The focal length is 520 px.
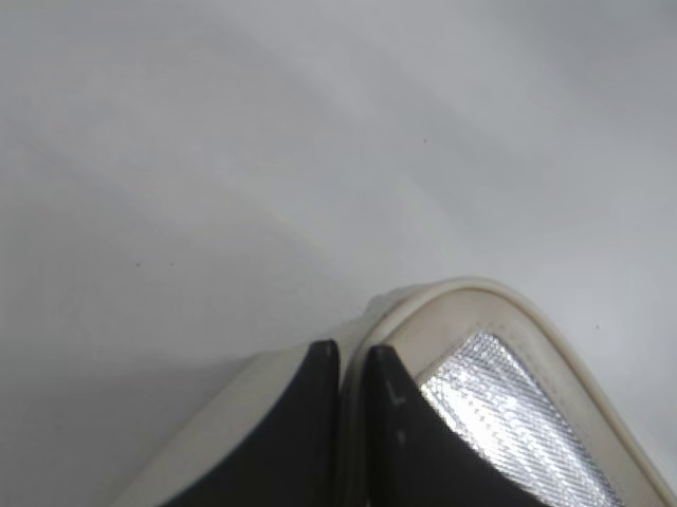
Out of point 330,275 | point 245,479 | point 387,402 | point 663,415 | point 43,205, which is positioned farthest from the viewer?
point 663,415

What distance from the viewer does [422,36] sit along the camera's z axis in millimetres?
329

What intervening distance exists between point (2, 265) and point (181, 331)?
0.07 m

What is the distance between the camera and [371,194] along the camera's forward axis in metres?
0.28

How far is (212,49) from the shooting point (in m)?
0.27

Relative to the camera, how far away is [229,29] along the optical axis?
27.4cm

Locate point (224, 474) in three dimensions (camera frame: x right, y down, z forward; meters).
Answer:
(-0.015, 0.031, 0.068)

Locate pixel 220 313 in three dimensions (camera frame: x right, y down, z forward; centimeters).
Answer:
(-5.3, 3.5, 23.5)

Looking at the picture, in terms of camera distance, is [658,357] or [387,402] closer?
[387,402]

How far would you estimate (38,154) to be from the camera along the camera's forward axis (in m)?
0.22

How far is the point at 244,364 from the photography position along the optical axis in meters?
0.23

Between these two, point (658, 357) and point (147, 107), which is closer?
point (147, 107)

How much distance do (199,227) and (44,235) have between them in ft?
0.20

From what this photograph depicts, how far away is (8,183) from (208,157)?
8.3 cm

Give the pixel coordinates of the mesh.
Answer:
(508, 401)

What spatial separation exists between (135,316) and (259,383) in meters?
0.06

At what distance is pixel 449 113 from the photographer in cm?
32.2

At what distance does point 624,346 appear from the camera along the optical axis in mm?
331
